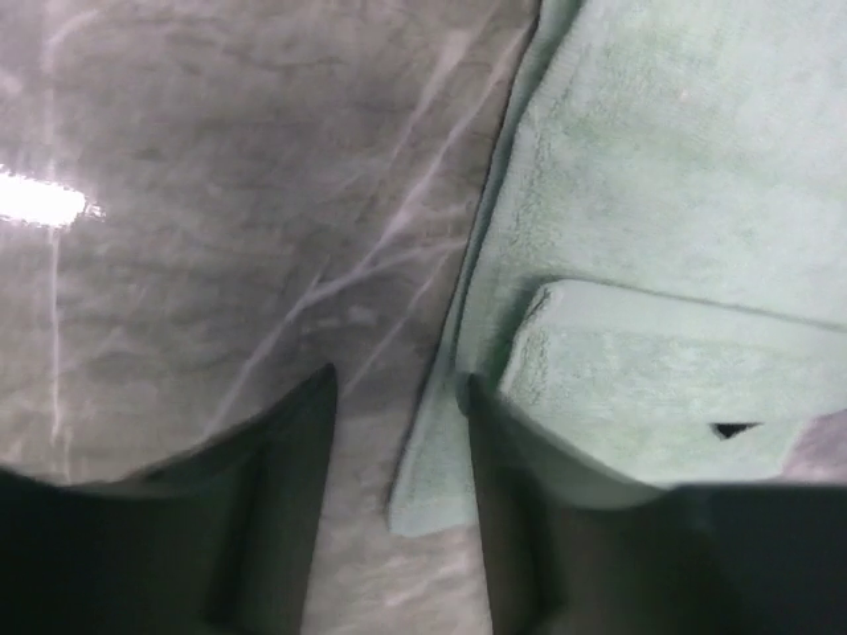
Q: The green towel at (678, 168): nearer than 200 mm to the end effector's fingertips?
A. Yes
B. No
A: A
